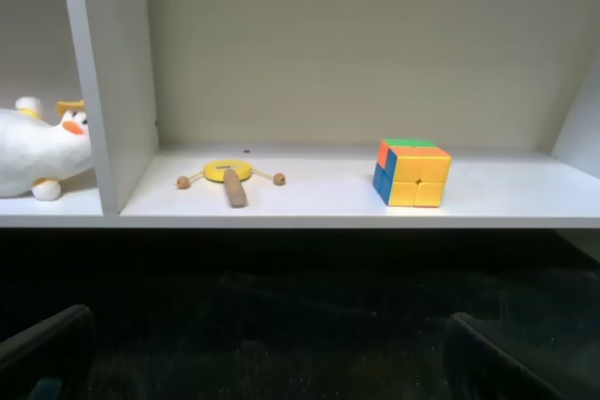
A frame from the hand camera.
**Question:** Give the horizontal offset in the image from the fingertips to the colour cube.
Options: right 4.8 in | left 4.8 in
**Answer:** right 4.8 in

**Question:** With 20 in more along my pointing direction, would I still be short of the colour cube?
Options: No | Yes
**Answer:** No

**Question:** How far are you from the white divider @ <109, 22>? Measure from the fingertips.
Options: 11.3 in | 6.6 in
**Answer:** 11.3 in

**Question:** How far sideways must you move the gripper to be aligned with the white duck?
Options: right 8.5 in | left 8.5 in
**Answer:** left 8.5 in

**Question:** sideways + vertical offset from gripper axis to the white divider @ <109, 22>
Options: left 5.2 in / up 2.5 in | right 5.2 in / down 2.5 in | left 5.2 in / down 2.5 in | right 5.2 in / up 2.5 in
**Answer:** left 5.2 in / up 2.5 in

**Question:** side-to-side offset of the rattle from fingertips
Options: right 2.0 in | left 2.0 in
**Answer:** left 2.0 in

